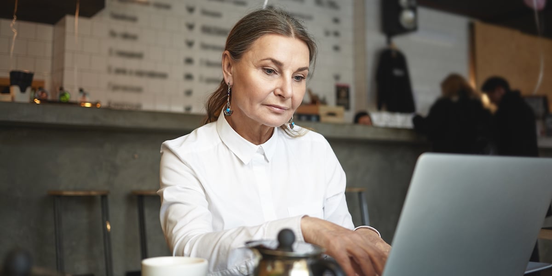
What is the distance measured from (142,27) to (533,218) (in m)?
4.62

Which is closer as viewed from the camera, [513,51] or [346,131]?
[346,131]

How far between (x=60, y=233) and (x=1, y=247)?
0.35m

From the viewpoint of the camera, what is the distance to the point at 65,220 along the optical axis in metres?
2.79

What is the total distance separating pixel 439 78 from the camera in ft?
22.3

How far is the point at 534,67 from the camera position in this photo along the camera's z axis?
746 centimetres

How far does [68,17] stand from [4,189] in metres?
2.24

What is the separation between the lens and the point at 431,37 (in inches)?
268

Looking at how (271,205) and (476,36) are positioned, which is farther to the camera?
(476,36)

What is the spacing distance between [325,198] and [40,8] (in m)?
3.41

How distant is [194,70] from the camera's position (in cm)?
517

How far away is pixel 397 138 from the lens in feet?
12.1

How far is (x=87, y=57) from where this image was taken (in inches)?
181

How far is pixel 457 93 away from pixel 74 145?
2776mm

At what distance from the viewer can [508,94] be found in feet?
12.2

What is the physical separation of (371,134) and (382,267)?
288cm

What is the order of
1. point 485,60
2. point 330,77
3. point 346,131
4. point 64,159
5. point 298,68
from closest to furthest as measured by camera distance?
point 298,68
point 64,159
point 346,131
point 330,77
point 485,60

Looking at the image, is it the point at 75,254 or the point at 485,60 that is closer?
the point at 75,254

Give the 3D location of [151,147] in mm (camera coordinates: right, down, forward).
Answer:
(-791, 60, 3051)

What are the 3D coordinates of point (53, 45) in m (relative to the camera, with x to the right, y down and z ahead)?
(-2.13, -0.89, 4.61)

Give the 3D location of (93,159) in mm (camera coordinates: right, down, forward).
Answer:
(-1102, 132, 2893)

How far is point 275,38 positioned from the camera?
3.92 ft

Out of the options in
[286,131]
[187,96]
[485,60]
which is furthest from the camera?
[485,60]
